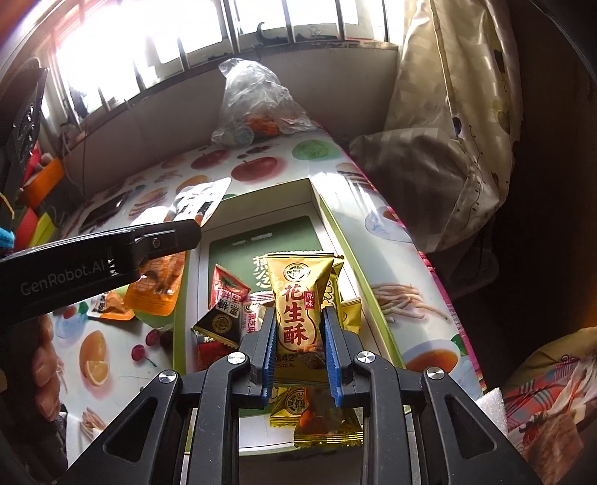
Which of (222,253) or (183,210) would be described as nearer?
(183,210)

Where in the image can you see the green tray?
[373, 295]

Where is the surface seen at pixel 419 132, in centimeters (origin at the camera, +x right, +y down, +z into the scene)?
(28.6, -28.6, 43.0)

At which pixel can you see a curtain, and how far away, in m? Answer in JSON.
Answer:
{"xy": [448, 123], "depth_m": 0.401}

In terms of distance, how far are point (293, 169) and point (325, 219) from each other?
0.155 metres

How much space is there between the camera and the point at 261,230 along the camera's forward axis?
254mm

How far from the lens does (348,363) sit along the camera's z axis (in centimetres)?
7.3

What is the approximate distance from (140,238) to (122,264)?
0.029m

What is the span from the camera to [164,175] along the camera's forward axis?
445 millimetres

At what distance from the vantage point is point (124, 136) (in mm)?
459

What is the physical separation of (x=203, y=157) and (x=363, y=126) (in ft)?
1.473

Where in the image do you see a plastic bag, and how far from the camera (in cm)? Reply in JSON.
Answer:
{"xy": [258, 105], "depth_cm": 37.5}

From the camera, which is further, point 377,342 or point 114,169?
point 114,169

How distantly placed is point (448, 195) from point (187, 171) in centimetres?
57.3

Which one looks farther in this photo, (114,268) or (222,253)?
(222,253)

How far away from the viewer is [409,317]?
0.162 meters

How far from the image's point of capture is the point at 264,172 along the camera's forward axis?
1.156 feet

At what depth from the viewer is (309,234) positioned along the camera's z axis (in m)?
0.238

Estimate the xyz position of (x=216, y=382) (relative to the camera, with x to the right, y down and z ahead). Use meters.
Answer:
(-0.026, 0.042, 0.063)

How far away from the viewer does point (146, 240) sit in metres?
0.092

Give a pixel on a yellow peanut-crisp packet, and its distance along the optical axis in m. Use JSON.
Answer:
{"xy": [299, 310], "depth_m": 0.109}
